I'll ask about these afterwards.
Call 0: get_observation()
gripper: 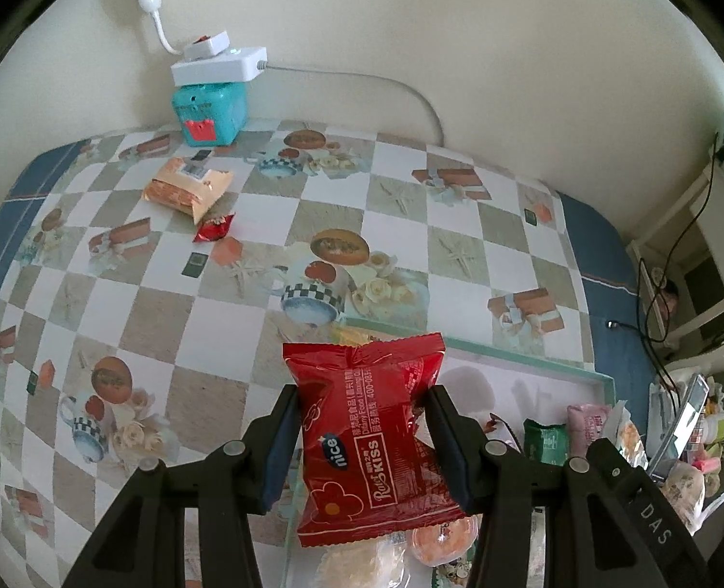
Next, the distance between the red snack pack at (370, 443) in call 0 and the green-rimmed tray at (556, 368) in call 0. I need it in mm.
About 221 mm.
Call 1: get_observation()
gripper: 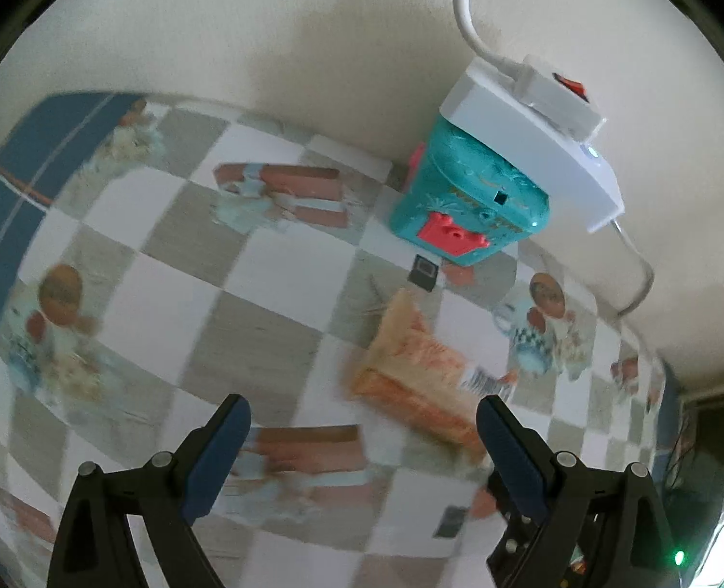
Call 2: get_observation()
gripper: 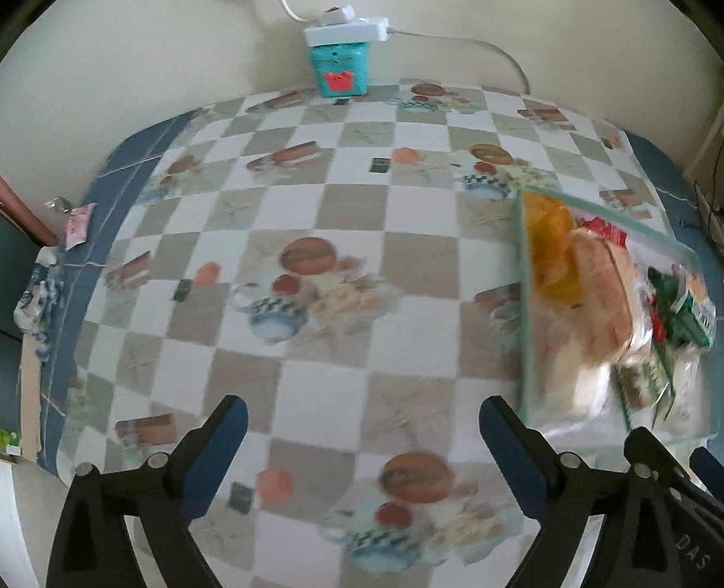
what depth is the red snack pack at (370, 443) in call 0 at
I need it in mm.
About 88 mm.
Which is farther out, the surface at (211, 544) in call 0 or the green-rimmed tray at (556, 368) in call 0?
The green-rimmed tray at (556, 368) in call 0.
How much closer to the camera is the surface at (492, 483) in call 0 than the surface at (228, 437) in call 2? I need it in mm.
24 mm.
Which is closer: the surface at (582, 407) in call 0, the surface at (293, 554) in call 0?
The surface at (293, 554) in call 0.
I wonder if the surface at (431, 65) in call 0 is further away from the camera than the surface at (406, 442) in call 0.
Yes.
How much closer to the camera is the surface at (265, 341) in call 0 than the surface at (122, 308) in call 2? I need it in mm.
43 mm.
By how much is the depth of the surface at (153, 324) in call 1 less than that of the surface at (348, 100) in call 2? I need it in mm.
237 mm.
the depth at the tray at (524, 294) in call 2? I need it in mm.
About 201 mm.
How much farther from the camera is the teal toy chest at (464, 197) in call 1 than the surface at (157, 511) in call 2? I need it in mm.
98 mm.
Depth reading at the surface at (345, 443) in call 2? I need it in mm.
About 190 mm.
